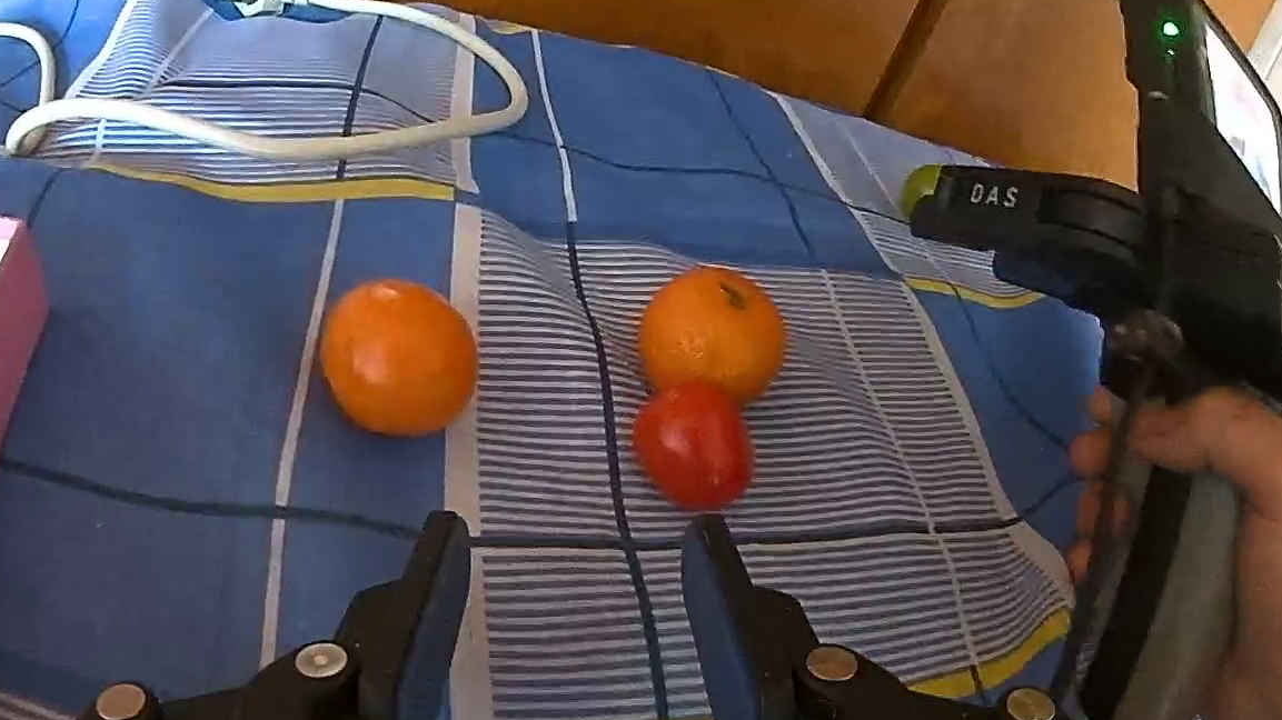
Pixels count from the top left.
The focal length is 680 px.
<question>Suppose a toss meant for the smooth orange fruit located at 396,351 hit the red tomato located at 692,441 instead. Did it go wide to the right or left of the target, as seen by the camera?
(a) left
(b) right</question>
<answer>b</answer>
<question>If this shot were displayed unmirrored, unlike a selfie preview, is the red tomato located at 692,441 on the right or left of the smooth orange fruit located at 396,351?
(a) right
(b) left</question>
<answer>a</answer>
